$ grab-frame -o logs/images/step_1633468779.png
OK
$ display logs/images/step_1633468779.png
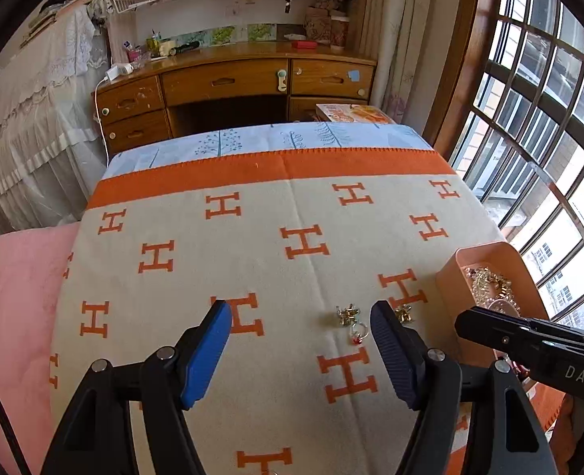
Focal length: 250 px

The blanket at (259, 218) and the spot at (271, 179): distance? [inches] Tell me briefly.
It's about 3.0 inches.

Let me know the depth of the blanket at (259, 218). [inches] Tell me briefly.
That's 11.7 inches.

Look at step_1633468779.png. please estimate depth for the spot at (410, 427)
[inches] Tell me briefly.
6.0 inches or so.

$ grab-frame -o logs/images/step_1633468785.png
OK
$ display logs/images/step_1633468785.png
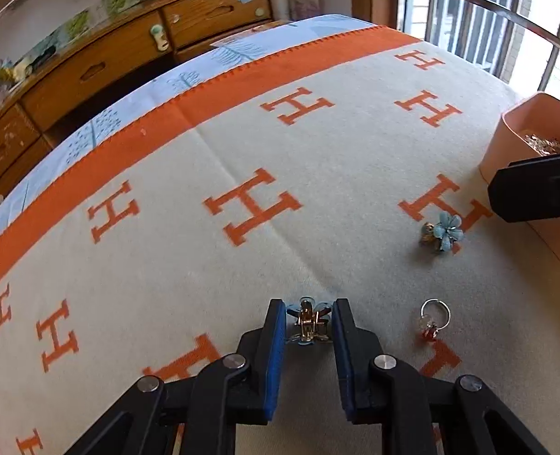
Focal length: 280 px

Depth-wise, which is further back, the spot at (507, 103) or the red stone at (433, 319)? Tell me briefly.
The spot at (507, 103) is farther.

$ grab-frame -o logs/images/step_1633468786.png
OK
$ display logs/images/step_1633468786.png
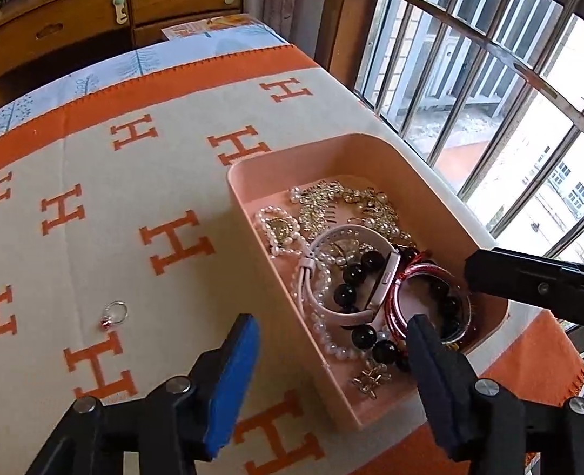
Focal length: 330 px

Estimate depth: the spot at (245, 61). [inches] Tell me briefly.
Close to 15.4 inches.

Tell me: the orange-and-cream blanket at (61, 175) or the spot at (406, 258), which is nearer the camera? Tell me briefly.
The spot at (406, 258) is nearer.

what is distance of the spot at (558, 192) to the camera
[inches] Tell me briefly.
Approximately 17.5 inches.

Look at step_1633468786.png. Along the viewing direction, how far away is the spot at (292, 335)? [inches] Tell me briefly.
Around 7.6 inches.

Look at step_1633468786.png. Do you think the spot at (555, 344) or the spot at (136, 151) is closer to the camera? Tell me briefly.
Going with the spot at (555, 344).

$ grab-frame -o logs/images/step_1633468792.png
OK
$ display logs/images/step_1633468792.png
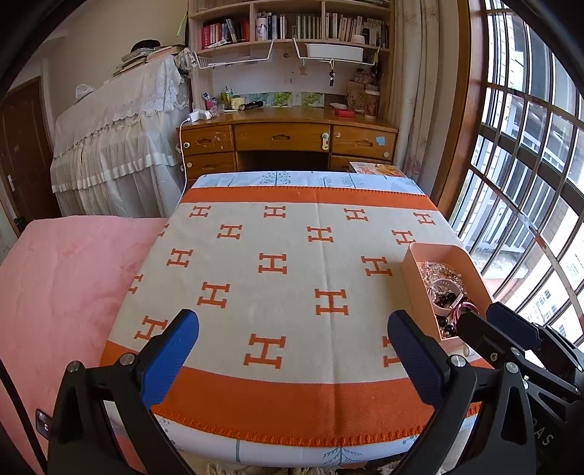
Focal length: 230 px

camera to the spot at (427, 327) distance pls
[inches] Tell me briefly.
Estimated at 9.5 inches.

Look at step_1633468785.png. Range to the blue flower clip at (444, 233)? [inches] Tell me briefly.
Roughly 5.1 inches.

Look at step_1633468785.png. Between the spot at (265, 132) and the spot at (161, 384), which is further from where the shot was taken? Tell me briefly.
The spot at (265, 132) is deeper.

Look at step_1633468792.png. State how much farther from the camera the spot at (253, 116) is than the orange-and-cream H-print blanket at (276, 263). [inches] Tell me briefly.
Looks like 27.5 inches.

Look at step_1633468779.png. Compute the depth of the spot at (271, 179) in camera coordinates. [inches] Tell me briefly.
Looks like 13.5 inches.

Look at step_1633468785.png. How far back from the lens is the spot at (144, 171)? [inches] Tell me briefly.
The spot at (144, 171) sits about 8.3 inches away.

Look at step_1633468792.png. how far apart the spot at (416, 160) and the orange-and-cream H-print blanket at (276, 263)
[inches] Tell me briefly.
About 40.5 inches apart.

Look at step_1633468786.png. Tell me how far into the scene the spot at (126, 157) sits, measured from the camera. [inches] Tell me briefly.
Roughly 11.0 inches.

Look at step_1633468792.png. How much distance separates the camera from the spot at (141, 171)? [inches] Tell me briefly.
Looks like 43.3 inches.

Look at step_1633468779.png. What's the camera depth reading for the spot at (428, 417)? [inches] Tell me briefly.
Somewhere near 1.7 inches.

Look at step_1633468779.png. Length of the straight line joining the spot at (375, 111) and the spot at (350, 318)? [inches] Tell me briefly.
It's about 32.0 inches.

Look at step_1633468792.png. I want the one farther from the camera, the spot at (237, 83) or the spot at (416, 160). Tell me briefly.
It's the spot at (237, 83).

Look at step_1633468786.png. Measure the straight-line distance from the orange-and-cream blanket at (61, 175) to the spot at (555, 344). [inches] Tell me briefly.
About 18.6 inches apart.

